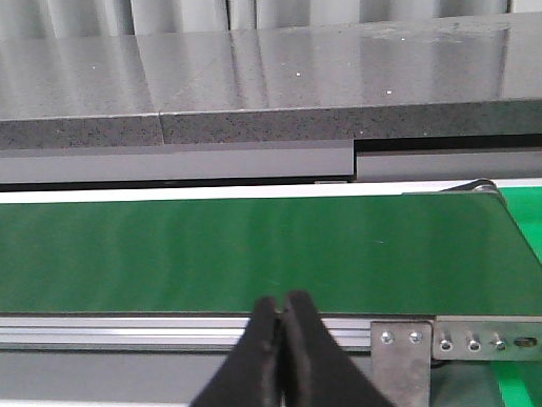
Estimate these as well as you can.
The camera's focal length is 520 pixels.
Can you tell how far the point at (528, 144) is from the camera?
Approximately 587 mm.
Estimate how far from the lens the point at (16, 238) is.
Roughly 409 mm.
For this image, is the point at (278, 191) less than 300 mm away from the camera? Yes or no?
No
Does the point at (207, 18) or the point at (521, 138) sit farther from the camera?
The point at (207, 18) is further.
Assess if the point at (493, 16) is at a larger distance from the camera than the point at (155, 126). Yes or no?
Yes
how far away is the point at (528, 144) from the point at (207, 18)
Roughly 756 mm.
